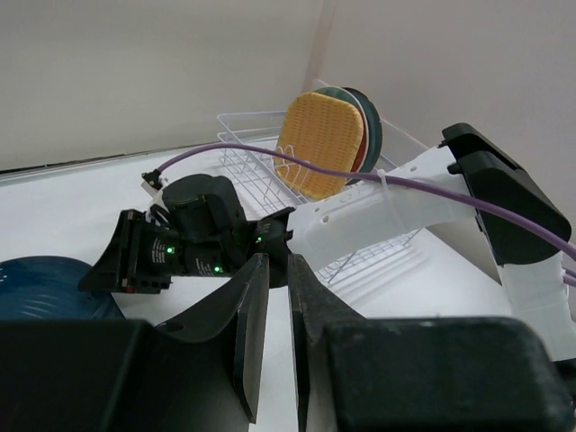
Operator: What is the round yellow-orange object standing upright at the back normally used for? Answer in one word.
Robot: eating
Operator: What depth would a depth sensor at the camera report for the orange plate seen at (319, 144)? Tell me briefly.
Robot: Approximately 68.9cm.
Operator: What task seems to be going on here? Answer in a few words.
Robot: loading dishes into a rack
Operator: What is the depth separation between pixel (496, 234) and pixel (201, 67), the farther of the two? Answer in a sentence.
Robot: Depth difference is 43.3cm.
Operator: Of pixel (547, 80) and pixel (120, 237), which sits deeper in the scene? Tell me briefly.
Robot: Pixel (547, 80), by depth.
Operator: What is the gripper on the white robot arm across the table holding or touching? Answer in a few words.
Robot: a dark blue dish
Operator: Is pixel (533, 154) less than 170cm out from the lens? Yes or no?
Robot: yes
